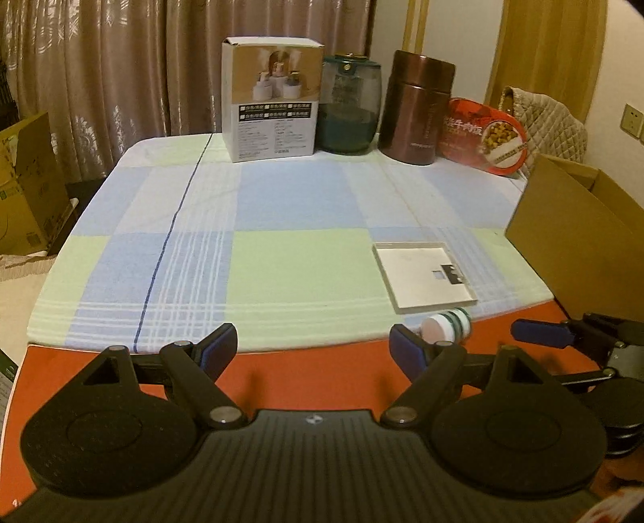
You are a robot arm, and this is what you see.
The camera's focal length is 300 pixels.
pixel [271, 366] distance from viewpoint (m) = 0.20
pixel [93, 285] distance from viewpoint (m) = 0.23
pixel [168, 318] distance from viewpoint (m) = 0.22
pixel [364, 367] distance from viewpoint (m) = 0.21
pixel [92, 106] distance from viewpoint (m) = 0.97
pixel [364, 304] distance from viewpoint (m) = 0.25
